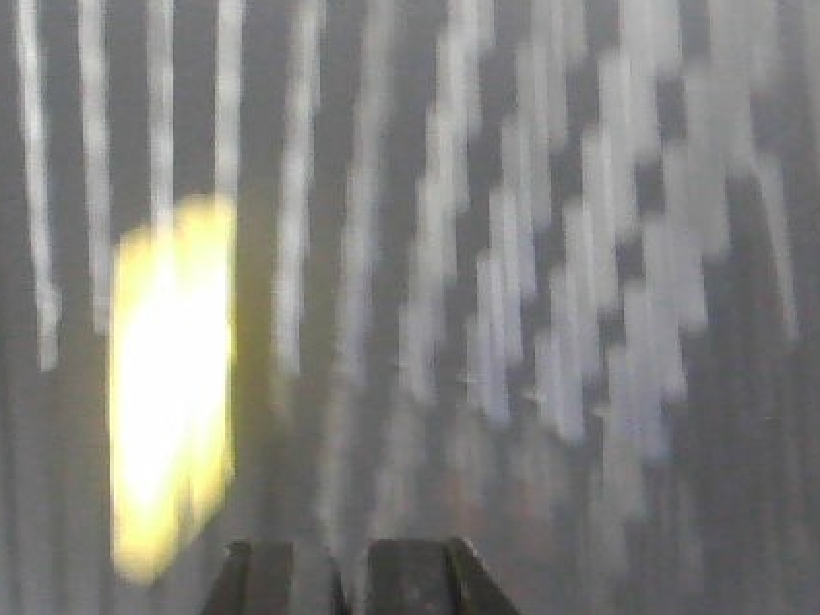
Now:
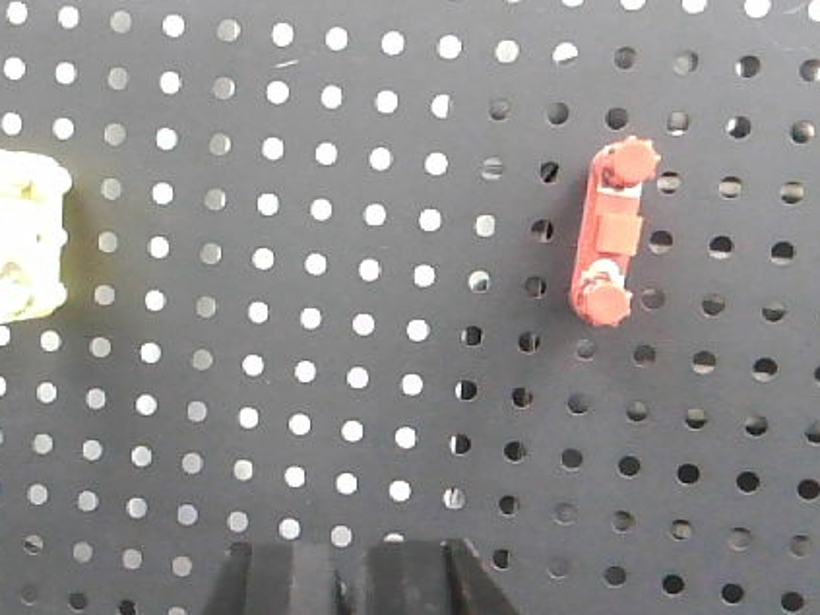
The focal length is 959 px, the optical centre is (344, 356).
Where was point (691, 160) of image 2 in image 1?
out of view
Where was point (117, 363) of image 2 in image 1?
[297, 420]
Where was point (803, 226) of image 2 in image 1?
out of view
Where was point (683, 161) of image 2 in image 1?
out of view
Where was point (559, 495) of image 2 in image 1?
out of view
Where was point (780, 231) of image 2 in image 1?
out of view
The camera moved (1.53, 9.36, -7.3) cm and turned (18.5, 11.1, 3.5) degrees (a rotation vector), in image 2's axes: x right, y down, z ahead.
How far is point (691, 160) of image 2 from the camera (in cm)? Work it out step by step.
Match in image 1: out of view, so can't triangulate
Depth by eye ≈ 27.4 cm
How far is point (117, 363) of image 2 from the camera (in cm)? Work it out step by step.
Match in image 1: (297, 420)
Lens distortion: small
Corrected for the turn = (297, 420) rotated by (-18.5, -11.1, -3.5) degrees = (108, 767)
Parallax in y = 767 - 363 = 404 px
Pixels from centre = 767 - 356 = 411 px
Depth = (focal length * move down - pixels from centre * move ahead) / parallax = (959 * 9.36 - 411 * (-7.3)) / 404 = (8976.24 - (-3000.3)) / 404 = 11976.54 / 404 = 29.6 cm
